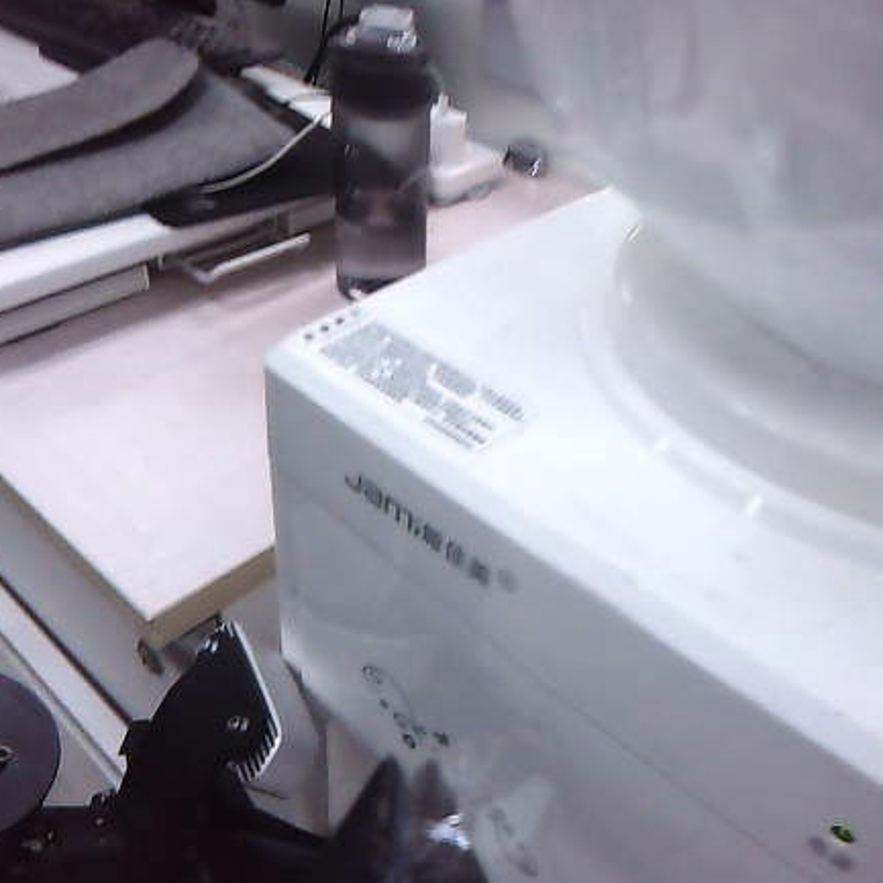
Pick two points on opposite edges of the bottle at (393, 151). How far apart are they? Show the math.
Physical size ≈ 6.0 cm
Endpoints: (341, 151), (427, 151)
Size in the image = 427 − 341 = 86 px
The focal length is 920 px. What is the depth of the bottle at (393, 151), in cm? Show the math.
Distance = focal length × physical size / size in the image = 920 × 6.0 / 86 = 64.2 cm
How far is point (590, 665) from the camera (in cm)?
23.5
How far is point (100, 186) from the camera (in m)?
0.68
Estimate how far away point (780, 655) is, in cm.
20.9
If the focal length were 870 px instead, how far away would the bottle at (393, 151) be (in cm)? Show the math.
Distance = focal length × physical size / size in the image = 870 × 6.0 / 86 = 60.7 cm
